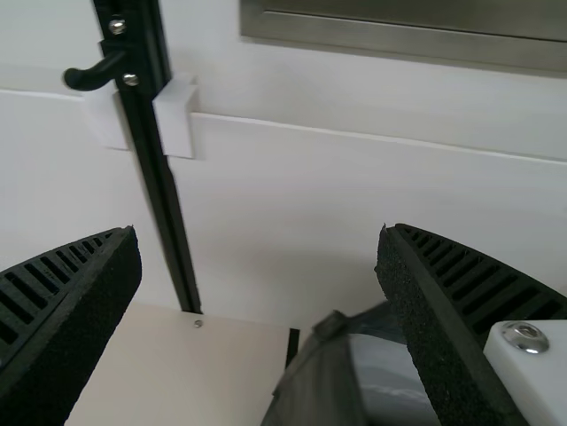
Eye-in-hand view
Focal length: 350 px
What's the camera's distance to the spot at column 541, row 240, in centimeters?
approximately 38.0 centimeters

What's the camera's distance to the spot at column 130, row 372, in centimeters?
approximately 54.5 centimeters

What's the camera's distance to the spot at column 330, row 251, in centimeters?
approximately 44.2 centimeters

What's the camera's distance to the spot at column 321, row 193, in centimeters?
approximately 37.5 centimeters

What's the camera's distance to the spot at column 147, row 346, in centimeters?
approximately 57.4 centimeters

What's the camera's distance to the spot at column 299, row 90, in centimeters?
approximately 45.8 centimeters

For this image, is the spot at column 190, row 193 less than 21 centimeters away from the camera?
no

